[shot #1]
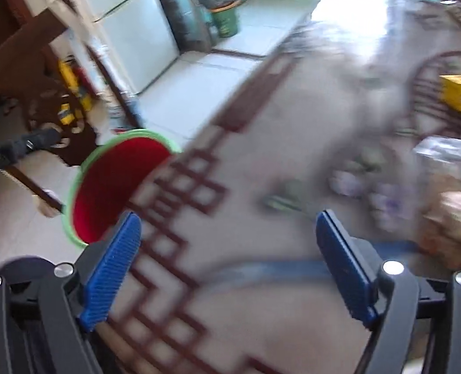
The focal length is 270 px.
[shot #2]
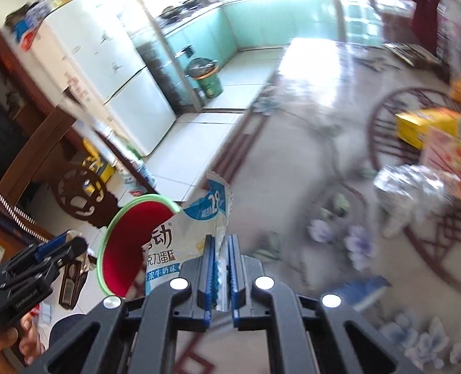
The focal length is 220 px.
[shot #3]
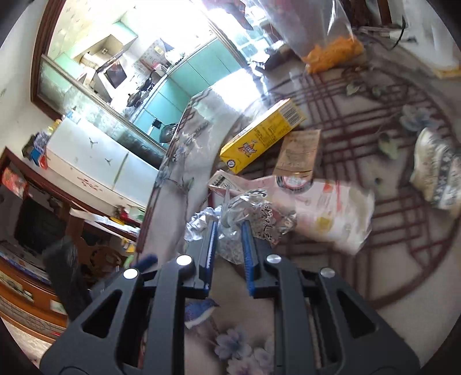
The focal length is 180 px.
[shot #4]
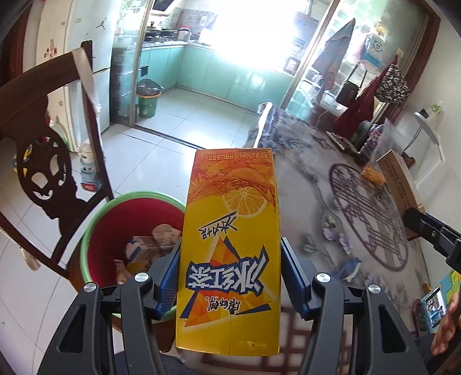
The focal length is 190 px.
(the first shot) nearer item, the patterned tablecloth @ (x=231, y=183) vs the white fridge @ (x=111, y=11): patterned tablecloth
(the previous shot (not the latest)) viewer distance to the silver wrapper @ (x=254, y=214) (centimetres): 12.3
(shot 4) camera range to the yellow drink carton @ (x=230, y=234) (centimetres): 10.0
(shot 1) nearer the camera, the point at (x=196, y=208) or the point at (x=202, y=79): point at (x=196, y=208)
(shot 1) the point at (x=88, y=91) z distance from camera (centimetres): 171.5
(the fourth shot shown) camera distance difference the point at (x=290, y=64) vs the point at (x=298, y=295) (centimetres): 211.9
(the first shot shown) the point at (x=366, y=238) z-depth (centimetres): 23.5
